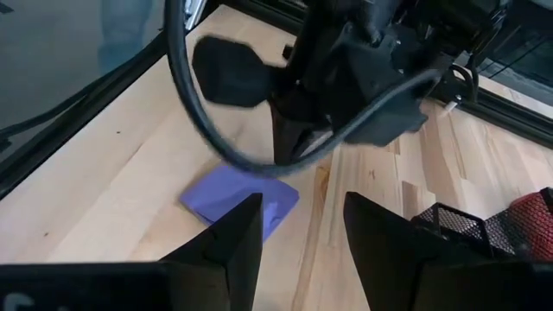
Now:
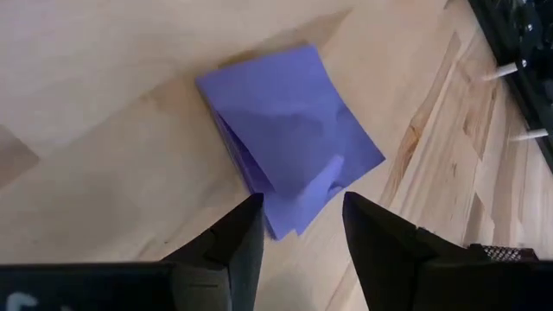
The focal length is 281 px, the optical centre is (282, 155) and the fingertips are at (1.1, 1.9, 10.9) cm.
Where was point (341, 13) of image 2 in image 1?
[234, 137]
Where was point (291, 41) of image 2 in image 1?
[217, 160]
